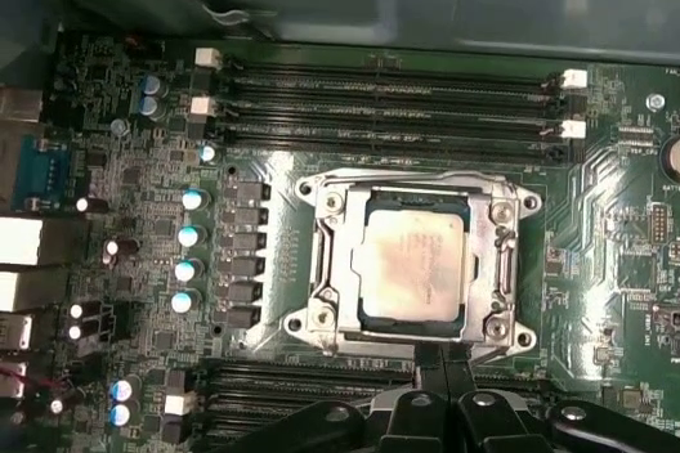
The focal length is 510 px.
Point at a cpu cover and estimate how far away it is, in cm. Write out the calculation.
Pixel: (495, 260)
Opposite edges: (311, 260), (517, 265)
Apparent span = sqrt((517 - 311)**2 + (265 - 260)**2) = 206 px
Physical span ~ 8.3 cm
Depth = focal length * physical span / apparent span = 510 * 8.3 / 206 = 20.5 cm
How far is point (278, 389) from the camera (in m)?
0.20
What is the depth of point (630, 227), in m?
0.21
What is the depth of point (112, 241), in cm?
20.1
